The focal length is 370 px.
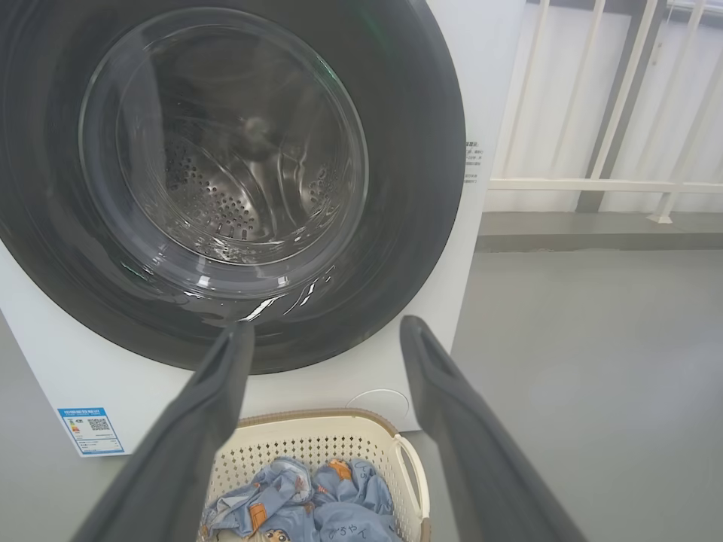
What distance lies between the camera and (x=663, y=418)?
0.708m

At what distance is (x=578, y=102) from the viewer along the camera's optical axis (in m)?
1.264

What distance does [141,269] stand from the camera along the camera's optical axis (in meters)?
0.405

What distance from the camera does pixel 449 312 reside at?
51.0 cm

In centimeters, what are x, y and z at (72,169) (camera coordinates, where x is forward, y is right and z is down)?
(34.0, -28.4, -10.0)

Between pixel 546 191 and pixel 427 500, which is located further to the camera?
pixel 546 191

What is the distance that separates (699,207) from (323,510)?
6.053 feet

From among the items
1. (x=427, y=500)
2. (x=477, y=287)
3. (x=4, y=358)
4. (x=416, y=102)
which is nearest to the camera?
(x=416, y=102)

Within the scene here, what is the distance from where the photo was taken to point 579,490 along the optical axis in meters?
0.574

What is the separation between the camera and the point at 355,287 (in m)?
0.427

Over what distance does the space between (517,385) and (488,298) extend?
33.1 cm

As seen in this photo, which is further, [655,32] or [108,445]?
[655,32]

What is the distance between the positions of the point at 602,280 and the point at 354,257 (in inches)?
42.05

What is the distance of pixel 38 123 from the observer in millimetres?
303

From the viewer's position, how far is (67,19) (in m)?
0.268

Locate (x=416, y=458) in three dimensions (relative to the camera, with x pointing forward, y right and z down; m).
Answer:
(0.439, 0.064, 0.218)

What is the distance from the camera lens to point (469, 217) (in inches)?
17.53

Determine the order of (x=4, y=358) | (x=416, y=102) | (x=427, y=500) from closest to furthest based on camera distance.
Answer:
(x=416, y=102) < (x=427, y=500) < (x=4, y=358)

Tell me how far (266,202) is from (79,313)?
0.240 metres

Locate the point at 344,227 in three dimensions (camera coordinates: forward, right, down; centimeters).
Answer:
(42.9, -1.9, -5.0)

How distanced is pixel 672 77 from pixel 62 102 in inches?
65.00

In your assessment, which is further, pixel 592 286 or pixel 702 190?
pixel 702 190

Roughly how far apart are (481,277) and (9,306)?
109.6 centimetres
